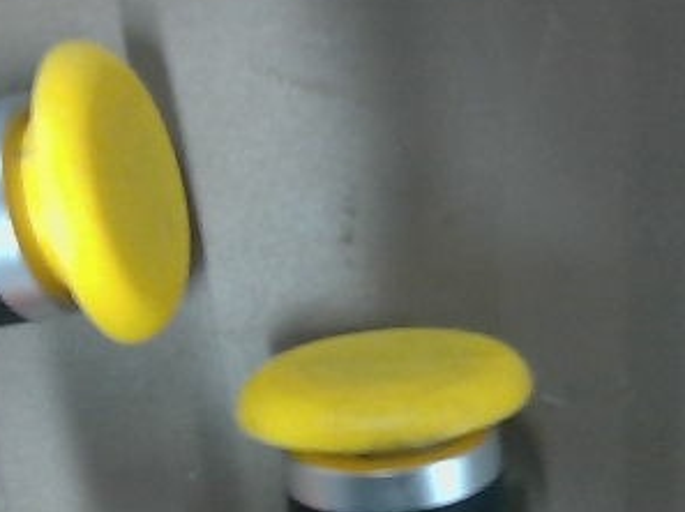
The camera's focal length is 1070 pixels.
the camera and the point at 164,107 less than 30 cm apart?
yes
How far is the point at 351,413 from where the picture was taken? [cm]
approx. 12.9 cm
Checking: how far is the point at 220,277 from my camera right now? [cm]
approx. 16.1 cm
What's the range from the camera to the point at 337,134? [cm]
approx. 15.8 cm
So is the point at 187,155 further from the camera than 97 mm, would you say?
yes
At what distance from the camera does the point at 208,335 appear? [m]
approx. 0.162 m
